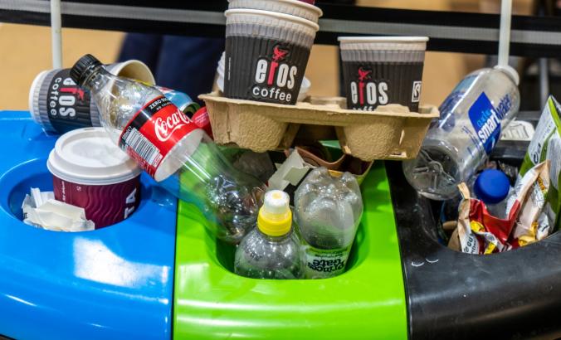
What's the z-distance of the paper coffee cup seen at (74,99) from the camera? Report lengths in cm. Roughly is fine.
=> 96 cm.
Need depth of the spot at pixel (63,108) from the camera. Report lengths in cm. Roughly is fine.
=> Close to 96 cm.
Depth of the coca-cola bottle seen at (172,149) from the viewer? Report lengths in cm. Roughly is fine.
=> About 86 cm from the camera.
